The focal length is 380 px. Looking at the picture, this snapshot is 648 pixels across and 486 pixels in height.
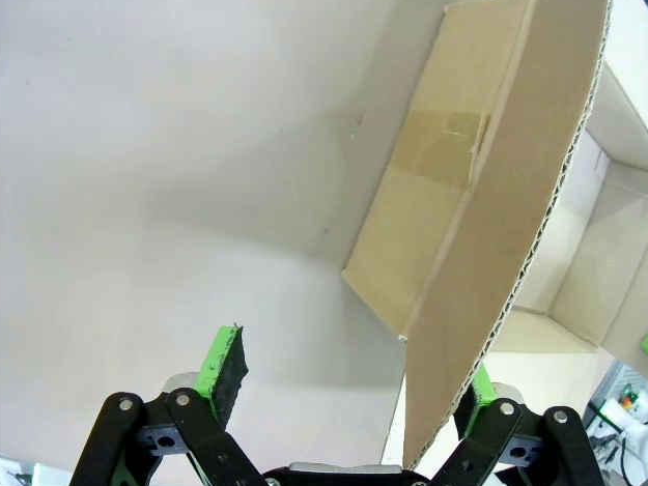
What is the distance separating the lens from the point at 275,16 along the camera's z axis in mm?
225

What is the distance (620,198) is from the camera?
0.386m

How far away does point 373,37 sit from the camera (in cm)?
25.4

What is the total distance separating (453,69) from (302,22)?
0.360ft

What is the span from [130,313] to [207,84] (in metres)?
0.179

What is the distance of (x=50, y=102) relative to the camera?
7.52 inches

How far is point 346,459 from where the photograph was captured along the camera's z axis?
1.353 ft

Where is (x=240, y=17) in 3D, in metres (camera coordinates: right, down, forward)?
(-0.056, -0.152, 0.218)

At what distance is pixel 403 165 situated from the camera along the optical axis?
0.265m

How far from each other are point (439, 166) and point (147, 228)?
19.9cm

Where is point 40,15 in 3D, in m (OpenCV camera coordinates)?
(-0.189, -0.154, 0.165)

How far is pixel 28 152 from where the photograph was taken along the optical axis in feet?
0.643

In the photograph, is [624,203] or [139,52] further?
[624,203]

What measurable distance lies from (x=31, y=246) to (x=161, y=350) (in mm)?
134

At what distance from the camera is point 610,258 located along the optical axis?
38.4cm

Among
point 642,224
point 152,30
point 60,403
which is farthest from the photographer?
point 642,224

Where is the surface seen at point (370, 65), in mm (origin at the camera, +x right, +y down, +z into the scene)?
(35, -134, 261)

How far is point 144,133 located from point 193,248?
0.294ft

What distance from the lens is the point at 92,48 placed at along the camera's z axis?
0.623 feet

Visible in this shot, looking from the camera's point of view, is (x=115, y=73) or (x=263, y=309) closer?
(x=115, y=73)

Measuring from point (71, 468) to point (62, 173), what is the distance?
31.3cm

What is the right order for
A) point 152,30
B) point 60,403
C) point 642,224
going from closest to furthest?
point 152,30
point 60,403
point 642,224
